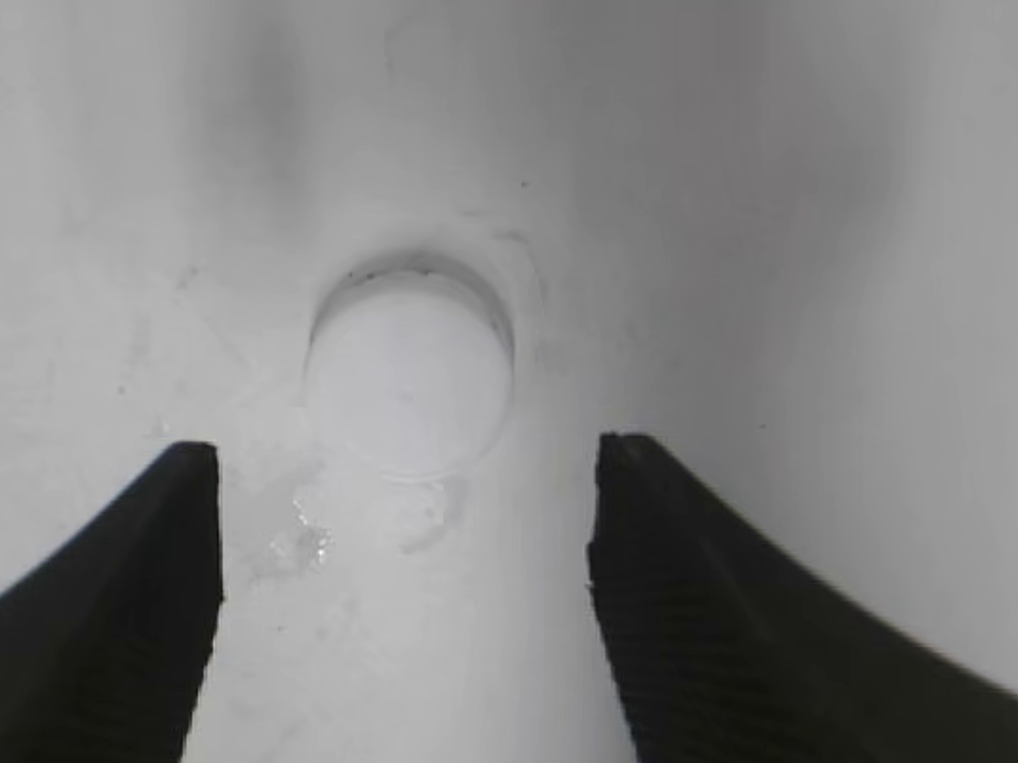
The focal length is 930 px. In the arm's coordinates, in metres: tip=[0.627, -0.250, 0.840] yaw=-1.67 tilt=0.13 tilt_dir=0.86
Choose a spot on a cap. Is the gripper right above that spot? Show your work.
Cap: at (410, 368)
Going straight down, the gripper lands at: (434, 364)
Offset right in the picture ≈ -0.004 m
Offset up in the picture ≈ 0.000 m
Picture right, in the arm's axes = (cos(yaw), sin(yaw)) = (cos(-1.67), sin(-1.67)) = (-0.099, -0.995)
Picture up, in the arm's axes = (-sin(yaw), cos(yaw)) = (0.995, -0.099)
Move = offset right × picture right + offset up × picture up = -0.004 × (-0.099, -0.995) + 0.000 × (0.995, -0.099) = (0.000, 0.004) m
Target = tip + move = (0.627, -0.250) + (0.000, 0.004) = (0.627, -0.246) m
Distance to move = √(0.000² + 0.004²) = 0.004 m
Lined up (within 0.02 m)? 0.004 < 0.02, so yes
